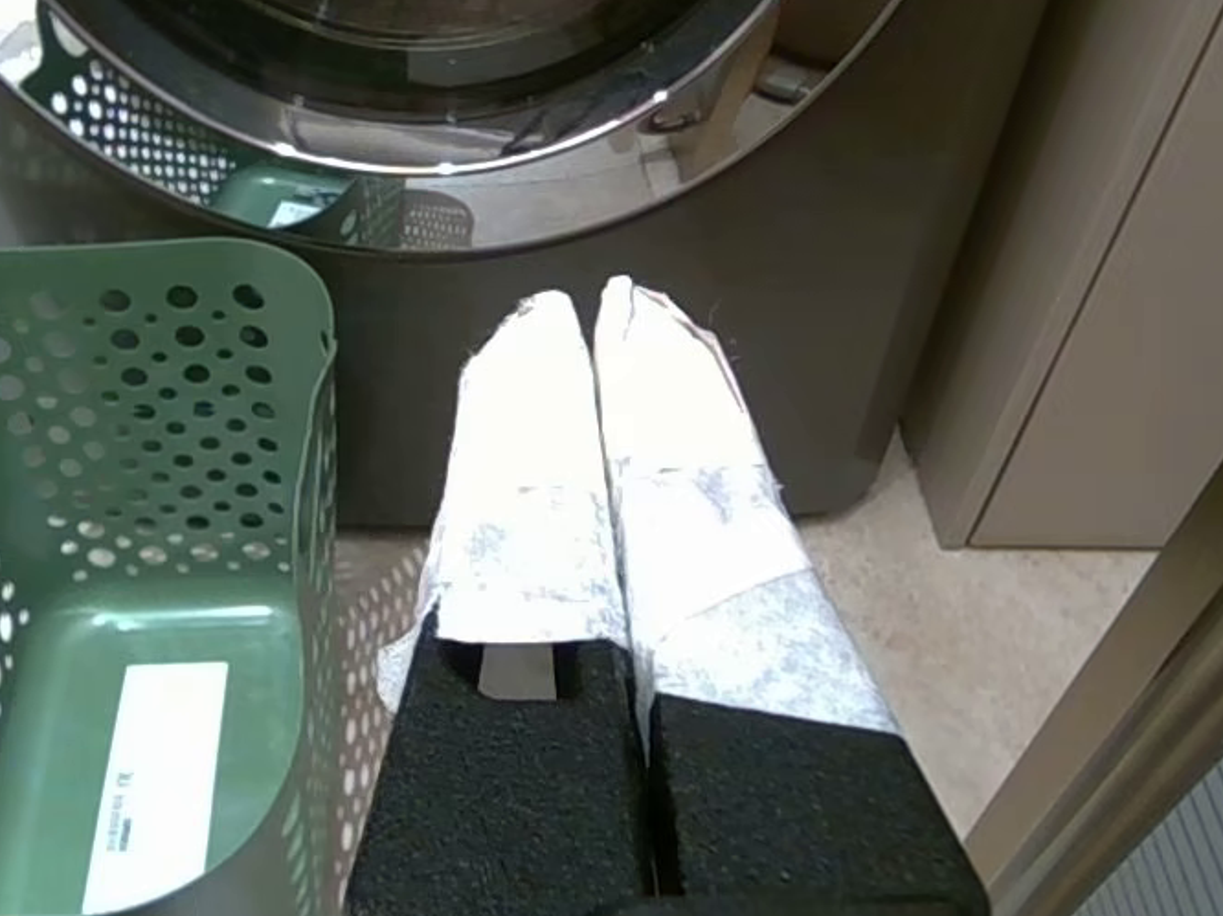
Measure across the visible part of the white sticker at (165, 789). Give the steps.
Real size ≈ 7.2 cm
Endpoints: (106, 778), (214, 798)
Size in pixels = √((214 − 106)² + (798 − 778)²) = 110 px
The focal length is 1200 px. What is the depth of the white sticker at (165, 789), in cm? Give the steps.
Depth = focal length × real size ÷ size in pixels = 1200 × 7.2 ÷ 110 = 78.5 cm
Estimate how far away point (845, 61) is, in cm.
59.8
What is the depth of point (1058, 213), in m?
0.699
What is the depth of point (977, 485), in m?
0.849
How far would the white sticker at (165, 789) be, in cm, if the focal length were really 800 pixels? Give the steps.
Depth = focal length × real size ÷ size in pixels = 800 × 7.2 ÷ 110 = 52.4 cm
